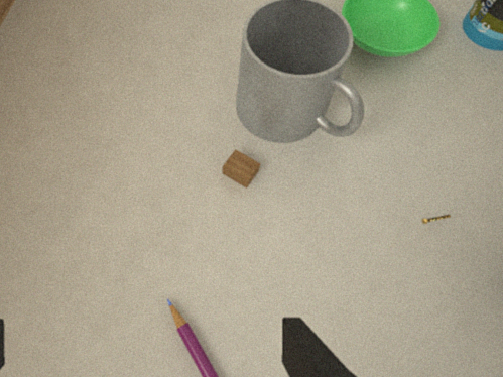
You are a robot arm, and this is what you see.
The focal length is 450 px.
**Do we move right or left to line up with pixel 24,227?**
Left.

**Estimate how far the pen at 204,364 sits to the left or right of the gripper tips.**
Right by 2.7cm.

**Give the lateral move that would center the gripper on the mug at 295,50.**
Right by 12.3cm.

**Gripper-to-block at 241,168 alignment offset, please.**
Right by 6.5cm and up by 3.8cm.

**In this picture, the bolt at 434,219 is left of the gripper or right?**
Right.

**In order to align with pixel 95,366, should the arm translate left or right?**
Left.

